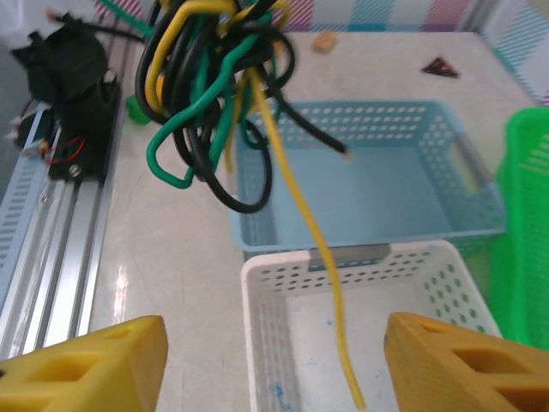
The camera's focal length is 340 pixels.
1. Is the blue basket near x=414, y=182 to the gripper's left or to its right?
right
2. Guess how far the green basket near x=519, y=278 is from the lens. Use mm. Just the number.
294
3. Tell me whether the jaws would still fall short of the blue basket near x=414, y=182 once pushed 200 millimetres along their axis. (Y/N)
Y
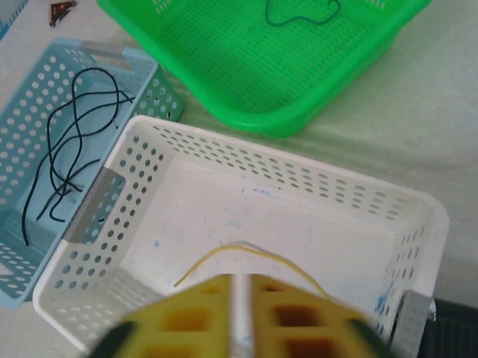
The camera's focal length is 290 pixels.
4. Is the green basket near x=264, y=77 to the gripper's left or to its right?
right
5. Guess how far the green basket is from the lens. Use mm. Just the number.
372
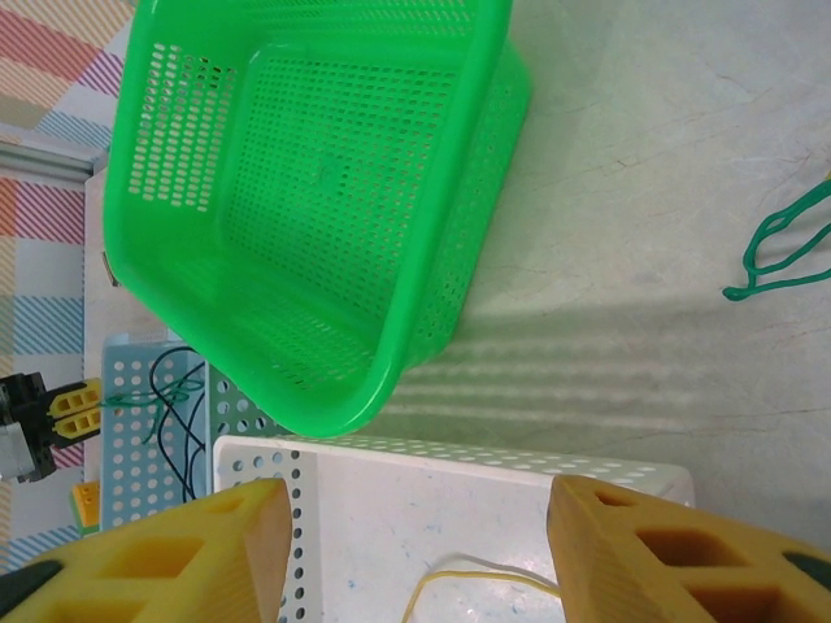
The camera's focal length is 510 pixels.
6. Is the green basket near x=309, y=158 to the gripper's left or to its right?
left
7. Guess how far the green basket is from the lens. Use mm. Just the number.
415
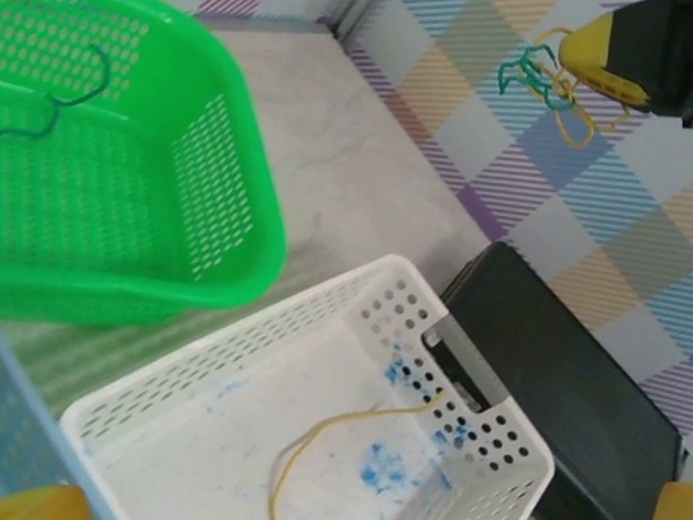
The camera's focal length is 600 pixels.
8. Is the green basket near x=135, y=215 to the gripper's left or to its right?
left
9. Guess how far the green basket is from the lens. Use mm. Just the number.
445
